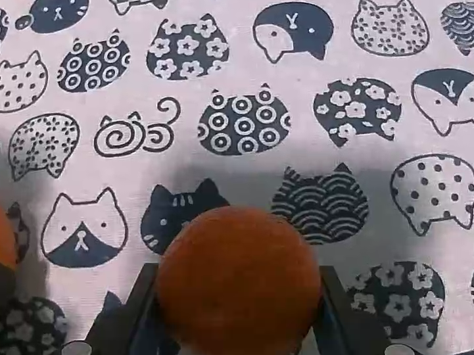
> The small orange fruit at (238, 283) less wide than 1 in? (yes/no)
no
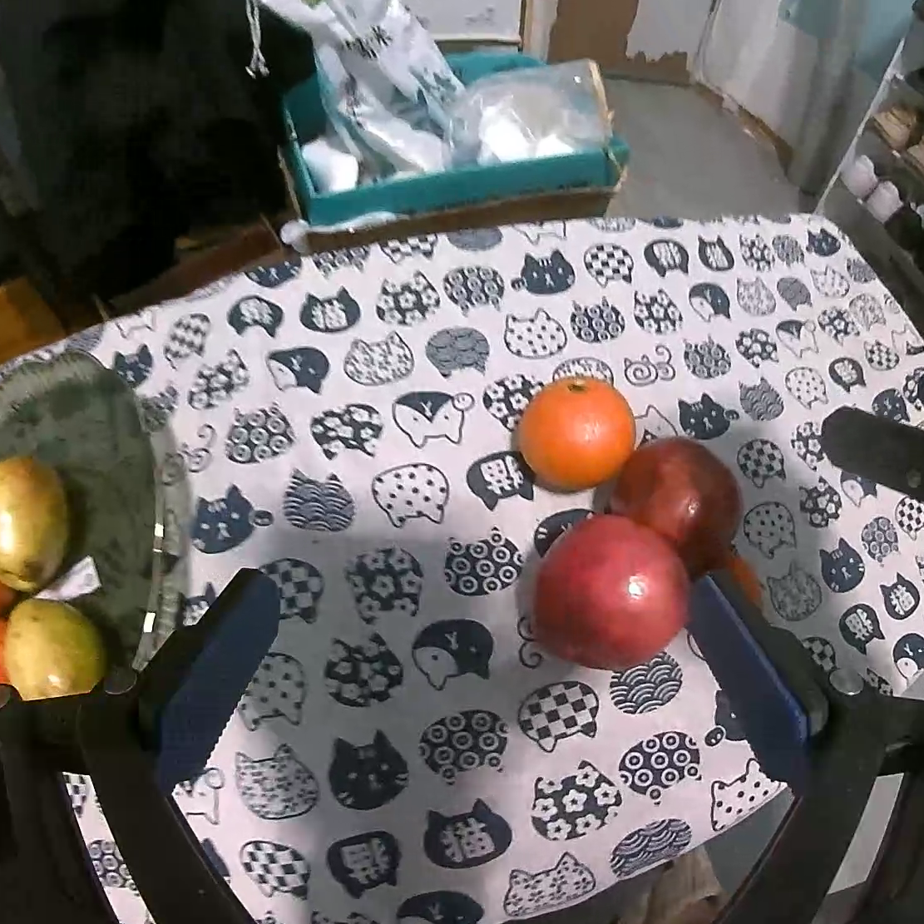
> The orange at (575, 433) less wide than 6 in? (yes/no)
yes
